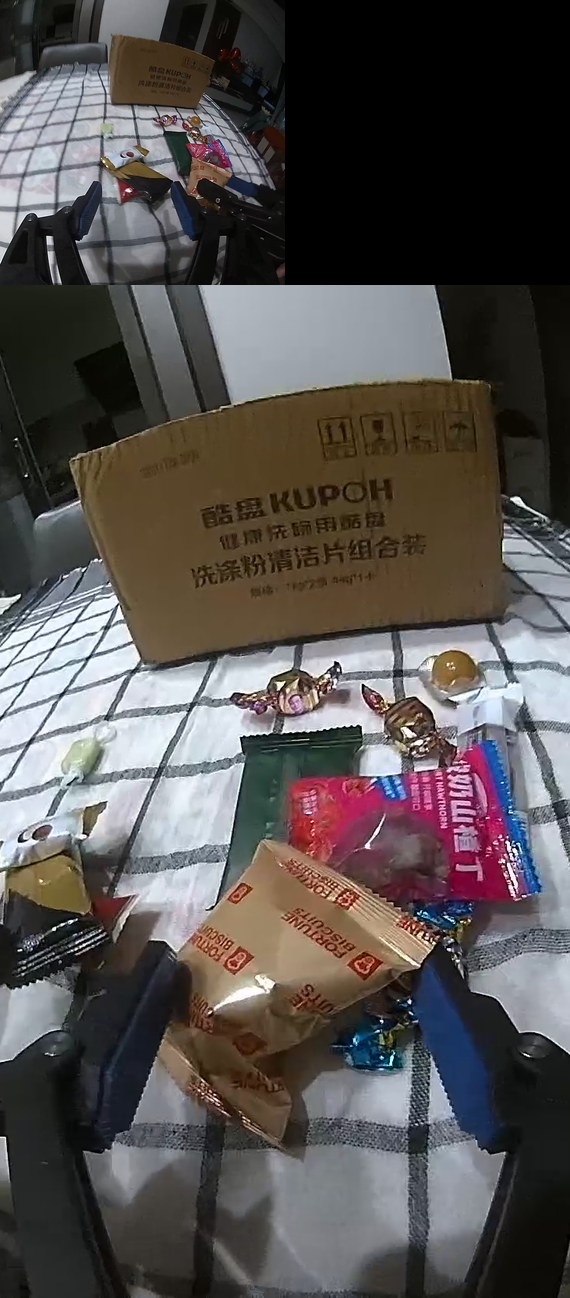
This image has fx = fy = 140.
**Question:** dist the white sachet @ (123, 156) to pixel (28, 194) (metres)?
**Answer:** Roughly 0.141 m in a straight line.

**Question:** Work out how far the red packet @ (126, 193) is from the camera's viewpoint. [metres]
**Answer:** About 0.146 m.

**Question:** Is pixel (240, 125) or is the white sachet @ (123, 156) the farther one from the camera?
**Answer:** That would be pixel (240, 125).

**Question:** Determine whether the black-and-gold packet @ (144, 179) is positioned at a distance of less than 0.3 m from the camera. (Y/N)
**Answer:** Y

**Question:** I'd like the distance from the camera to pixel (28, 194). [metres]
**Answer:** Close to 0.120 m.

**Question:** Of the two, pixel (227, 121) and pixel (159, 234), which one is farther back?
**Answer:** It's pixel (227, 121).

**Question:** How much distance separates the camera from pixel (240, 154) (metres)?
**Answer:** I'd estimate 0.268 m.

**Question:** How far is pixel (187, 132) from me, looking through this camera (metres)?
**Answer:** About 0.274 m from the camera.

